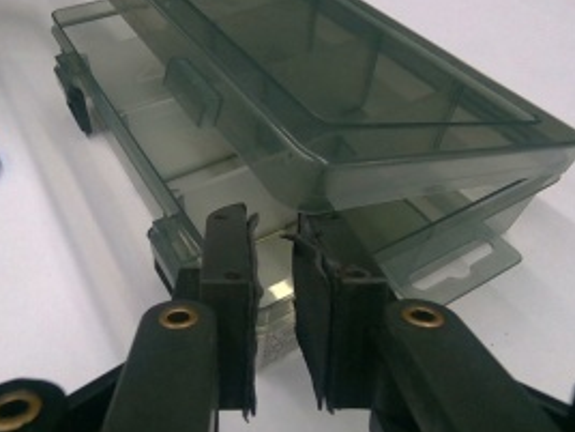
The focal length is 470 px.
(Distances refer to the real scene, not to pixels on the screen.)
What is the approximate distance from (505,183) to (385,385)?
0.100 metres

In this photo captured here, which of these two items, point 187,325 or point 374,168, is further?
point 374,168

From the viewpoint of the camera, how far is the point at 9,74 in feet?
0.821

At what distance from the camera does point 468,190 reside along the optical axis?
0.142 metres

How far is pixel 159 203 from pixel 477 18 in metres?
0.286

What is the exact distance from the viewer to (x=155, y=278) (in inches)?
6.72

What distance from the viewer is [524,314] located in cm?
17.8

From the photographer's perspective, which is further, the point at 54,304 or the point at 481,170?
the point at 54,304

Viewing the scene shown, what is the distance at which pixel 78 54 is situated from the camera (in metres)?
0.195

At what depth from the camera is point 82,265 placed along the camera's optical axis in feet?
0.560

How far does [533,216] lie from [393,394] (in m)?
0.167

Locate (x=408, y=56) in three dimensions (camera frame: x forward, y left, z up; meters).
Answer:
(0.207, -0.051, 0.068)

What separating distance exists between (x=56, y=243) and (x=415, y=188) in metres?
0.136

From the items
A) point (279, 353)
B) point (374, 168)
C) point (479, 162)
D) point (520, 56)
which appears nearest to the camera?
point (374, 168)

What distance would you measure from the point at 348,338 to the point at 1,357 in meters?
0.127

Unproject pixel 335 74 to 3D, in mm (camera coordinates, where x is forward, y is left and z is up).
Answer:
(214, -21, 64)

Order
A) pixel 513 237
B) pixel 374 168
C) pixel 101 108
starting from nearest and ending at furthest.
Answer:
pixel 374 168, pixel 101 108, pixel 513 237

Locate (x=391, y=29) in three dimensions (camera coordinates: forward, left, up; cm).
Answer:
(21.3, -4.5, 8.3)

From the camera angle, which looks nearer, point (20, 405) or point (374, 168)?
point (20, 405)

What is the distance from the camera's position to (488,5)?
0.349 m

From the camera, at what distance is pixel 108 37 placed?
235mm

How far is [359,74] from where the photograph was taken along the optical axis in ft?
0.709

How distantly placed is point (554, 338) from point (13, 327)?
187 mm
